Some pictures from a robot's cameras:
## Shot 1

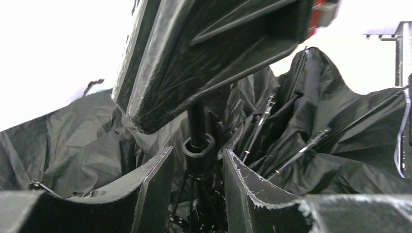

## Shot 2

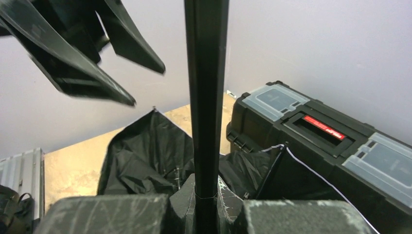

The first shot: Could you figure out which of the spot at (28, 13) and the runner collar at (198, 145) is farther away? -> The spot at (28, 13) is farther.
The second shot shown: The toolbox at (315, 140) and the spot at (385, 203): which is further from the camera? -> It's the toolbox at (315, 140).
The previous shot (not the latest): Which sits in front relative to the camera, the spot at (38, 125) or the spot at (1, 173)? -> Pretty sure it's the spot at (1, 173).
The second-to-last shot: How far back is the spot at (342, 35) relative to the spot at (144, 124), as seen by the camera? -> 22.5 in more distance.
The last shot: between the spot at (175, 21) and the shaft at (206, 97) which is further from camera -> The spot at (175, 21) is more distant.
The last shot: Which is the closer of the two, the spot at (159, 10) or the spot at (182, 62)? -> The spot at (159, 10) is the nearer one.
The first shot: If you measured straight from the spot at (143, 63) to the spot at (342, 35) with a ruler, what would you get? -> Approximately 30.2 in.
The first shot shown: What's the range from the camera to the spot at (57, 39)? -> It's 19.2 in away.
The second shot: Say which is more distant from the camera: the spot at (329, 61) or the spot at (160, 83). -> The spot at (160, 83) is more distant.
